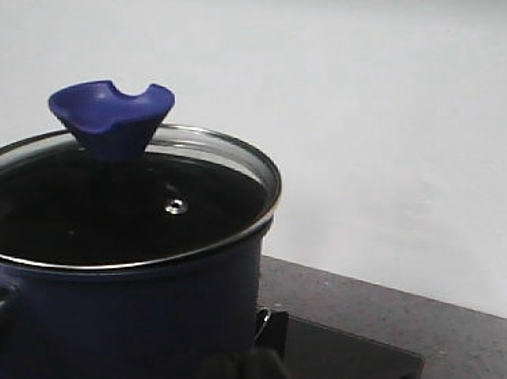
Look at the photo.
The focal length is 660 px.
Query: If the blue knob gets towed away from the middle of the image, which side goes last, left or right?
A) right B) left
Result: A
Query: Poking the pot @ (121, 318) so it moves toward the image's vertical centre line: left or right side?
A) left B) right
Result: A
